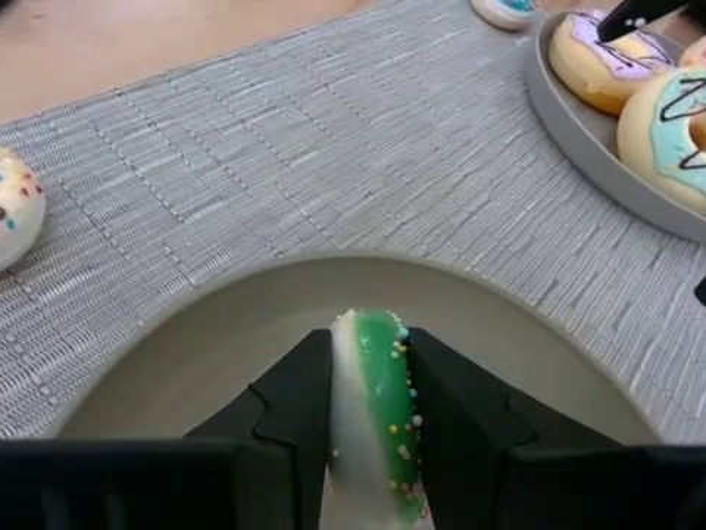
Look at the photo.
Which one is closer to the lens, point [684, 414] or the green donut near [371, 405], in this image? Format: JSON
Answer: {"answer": "green donut near [371, 405]"}
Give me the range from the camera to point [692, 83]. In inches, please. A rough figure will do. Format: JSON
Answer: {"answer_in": 11}
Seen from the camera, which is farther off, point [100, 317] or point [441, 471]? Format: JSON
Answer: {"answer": "point [100, 317]"}
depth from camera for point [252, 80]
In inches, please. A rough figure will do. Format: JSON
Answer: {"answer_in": 9}
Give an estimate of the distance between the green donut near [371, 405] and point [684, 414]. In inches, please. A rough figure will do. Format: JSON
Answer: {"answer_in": 7}
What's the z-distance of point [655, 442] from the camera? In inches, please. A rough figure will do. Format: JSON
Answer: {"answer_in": 6}
